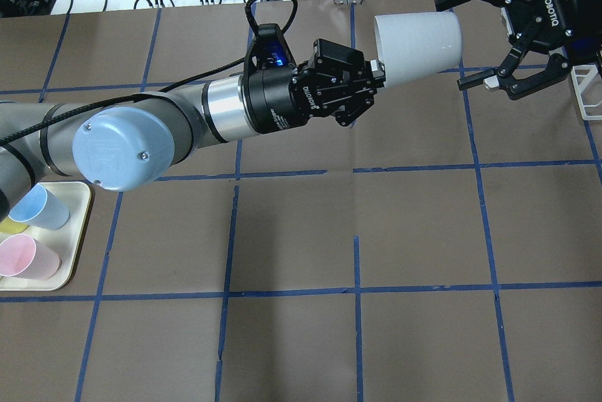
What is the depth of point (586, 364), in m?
0.718
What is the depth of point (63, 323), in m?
0.792
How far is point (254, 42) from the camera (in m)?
0.535
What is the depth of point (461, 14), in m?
1.039
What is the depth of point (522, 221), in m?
0.823
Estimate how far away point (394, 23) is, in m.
0.439
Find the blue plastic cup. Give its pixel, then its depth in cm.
(41, 209), 80.6 cm
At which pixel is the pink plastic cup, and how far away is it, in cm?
(17, 254), 80.5 cm
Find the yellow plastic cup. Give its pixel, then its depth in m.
(7, 225), 0.837 m
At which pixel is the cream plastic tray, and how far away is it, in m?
(66, 241), 0.851 m
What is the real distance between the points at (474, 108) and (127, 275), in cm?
77.5
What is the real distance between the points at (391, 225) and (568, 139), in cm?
40.9
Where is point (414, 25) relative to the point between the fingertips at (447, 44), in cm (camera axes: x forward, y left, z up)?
-2.1, 3.8, 1.3
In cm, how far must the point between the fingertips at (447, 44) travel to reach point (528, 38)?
8.0
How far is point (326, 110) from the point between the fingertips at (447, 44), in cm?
15.6
